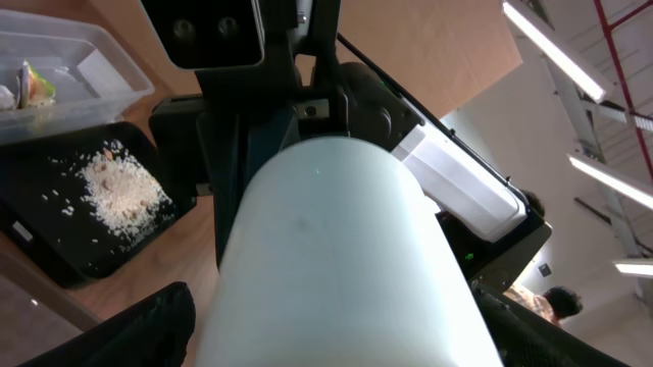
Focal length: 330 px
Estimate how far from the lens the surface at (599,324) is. 4100 mm
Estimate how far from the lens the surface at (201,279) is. 567 mm
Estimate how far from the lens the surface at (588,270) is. 3832 mm
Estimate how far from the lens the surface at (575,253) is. 3758 mm
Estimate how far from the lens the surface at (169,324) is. 88 mm
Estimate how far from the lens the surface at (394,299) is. 65 mm
